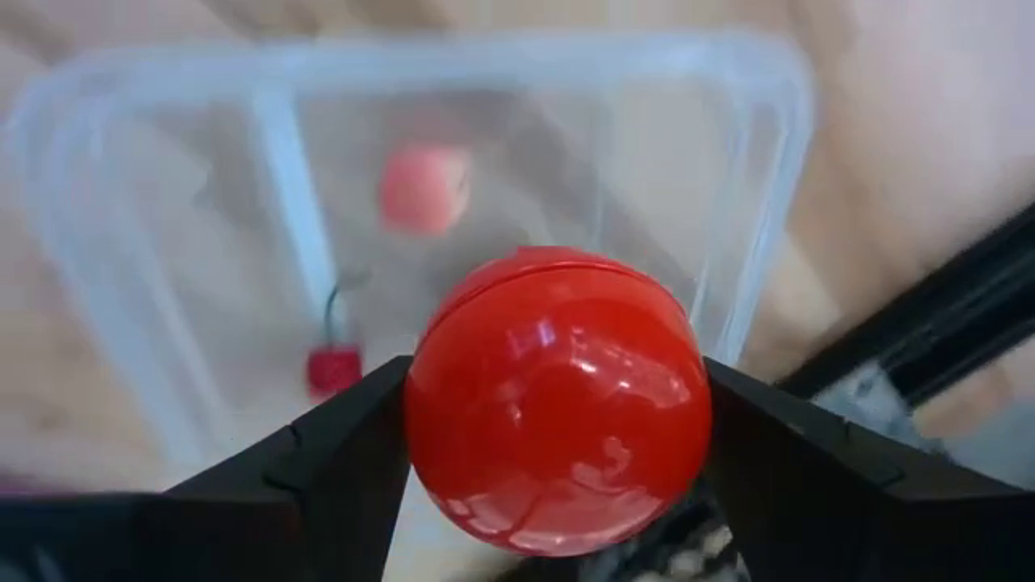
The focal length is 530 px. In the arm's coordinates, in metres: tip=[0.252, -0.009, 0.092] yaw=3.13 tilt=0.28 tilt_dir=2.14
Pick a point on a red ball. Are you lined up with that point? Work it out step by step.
Red ball: pixel (555, 396)
Where the gripper would land: (567, 381)
Error right in the image ≈ -0.009 m
Error up in the image ≈ 0.020 m (measured parallel to the ground, though from here the point appears below the landing spot)
Image right, in the arm's axes = (cos(yaw), sin(yaw)) = (cos(3.13), sin(3.13)) = (-1.000, 0.012)
Image up, in the arm's axes = (-sin(yaw), cos(yaw)) = (-0.012, -1.000)
Move = error right × image right + error up × image up = -0.009 × (-1.000, 0.012) + 0.020 × (-0.012, -1.000) = (0.009, -0.020) m
New position = tip + move = (0.252, -0.009) + (0.009, -0.020) = (0.261, -0.029) m
Distance to move = √(0.009² + (-0.020)²) = 0.022 m
Lined up (within 0.02 m)? 0.022 ≥ 0.02, so no
